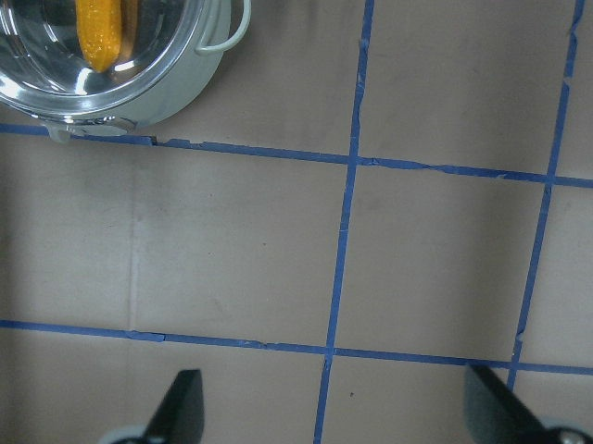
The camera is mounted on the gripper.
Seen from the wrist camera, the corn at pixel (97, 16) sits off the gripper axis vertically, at 22.7cm up.
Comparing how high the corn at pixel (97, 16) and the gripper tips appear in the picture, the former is higher.
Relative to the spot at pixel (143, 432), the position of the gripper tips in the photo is higher.
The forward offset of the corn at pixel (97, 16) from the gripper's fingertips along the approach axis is 25.8cm.
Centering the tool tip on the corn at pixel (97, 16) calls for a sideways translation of 19.9cm to the left.
